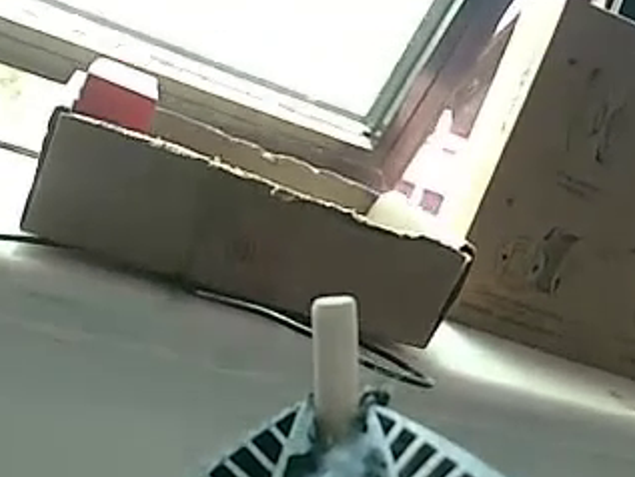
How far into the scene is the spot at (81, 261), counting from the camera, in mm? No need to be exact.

374

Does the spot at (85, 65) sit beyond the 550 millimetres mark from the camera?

yes

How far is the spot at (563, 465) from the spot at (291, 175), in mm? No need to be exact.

221

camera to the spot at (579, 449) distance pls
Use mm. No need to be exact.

478

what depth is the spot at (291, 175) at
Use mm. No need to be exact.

511

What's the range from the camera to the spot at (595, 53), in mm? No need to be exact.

485

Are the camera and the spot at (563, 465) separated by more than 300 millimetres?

yes

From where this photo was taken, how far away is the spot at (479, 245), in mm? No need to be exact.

508

